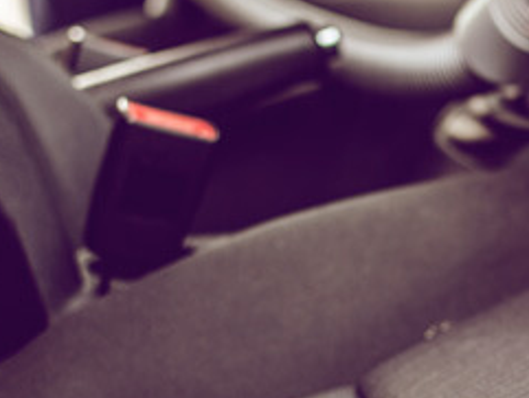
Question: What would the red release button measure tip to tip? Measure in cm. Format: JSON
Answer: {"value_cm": 5.8}

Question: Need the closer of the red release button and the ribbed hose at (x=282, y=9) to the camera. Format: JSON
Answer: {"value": "red release button"}

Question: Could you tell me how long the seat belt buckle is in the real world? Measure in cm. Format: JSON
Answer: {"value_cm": 10.0}

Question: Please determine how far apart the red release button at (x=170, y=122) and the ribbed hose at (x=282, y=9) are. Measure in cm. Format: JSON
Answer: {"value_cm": 40.0}

